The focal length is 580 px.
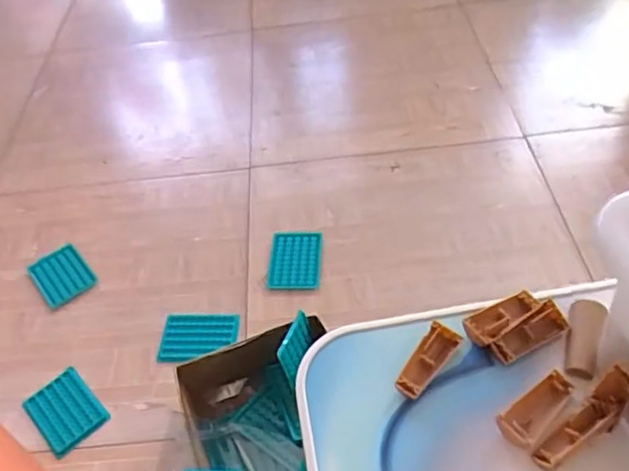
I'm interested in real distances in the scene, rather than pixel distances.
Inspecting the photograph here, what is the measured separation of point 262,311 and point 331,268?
14.8 centimetres

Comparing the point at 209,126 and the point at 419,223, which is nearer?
the point at 419,223

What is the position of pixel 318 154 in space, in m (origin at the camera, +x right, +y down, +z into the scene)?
(0.008, -0.184, 1.316)

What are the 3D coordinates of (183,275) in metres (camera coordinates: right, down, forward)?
(-0.249, 0.076, 1.093)

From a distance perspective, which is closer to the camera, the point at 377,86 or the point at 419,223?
the point at 419,223

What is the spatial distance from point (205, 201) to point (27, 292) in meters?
0.378

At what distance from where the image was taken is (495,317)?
14.05 inches

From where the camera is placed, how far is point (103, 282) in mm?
1089

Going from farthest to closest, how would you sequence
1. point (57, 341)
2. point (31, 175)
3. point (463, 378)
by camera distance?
point (31, 175) → point (57, 341) → point (463, 378)

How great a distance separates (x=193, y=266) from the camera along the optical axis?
1.104 metres

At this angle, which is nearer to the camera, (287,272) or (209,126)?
(287,272)

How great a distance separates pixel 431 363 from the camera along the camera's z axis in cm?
34.2

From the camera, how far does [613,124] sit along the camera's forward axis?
1.356 meters

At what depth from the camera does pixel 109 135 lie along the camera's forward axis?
4.701ft

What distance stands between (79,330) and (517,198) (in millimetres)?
894

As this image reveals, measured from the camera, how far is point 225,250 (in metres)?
1.126

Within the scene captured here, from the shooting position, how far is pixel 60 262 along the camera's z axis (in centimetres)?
111.0

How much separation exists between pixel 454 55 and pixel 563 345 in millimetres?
1141

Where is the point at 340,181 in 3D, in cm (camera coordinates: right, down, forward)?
(5.6, -11.7, 124.2)

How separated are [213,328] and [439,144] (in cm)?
65.5

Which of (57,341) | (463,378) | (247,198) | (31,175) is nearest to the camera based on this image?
(463,378)

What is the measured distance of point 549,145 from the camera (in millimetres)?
1315

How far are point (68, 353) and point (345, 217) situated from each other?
0.566 m
